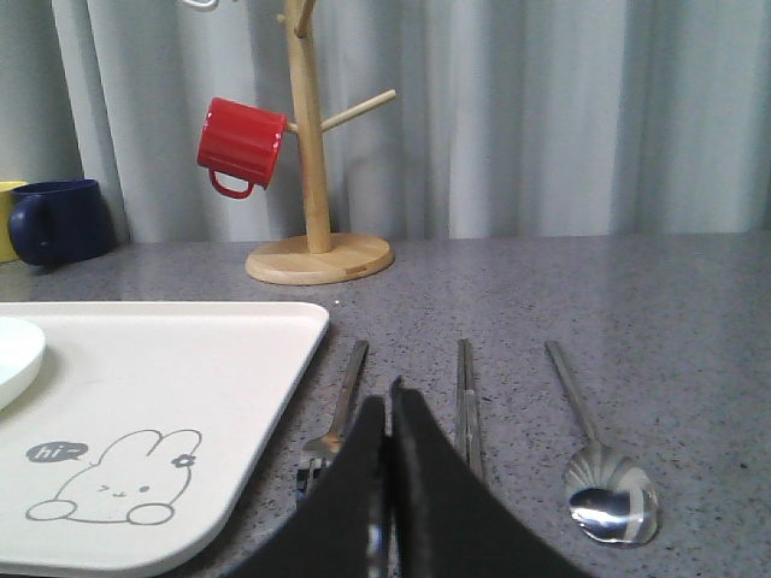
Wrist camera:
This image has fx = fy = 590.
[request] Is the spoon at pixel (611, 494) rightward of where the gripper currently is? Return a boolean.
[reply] true
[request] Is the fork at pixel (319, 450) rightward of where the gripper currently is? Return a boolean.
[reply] false
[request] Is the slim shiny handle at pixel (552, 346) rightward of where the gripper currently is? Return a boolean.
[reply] true
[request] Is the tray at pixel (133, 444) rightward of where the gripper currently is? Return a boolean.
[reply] false
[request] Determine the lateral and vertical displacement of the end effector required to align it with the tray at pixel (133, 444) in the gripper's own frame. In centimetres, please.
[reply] 13.4 centimetres left; 12.2 centimetres down
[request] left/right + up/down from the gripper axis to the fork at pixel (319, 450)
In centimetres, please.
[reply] 3.2 centimetres left; 9.6 centimetres down
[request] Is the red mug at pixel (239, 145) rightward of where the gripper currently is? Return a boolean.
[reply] false
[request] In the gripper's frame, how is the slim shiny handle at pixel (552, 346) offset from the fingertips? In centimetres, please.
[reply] 10.8 centimetres right; 11.2 centimetres down; 25.6 centimetres forward
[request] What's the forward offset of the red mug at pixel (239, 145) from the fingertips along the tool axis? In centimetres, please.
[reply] 42.9 centimetres
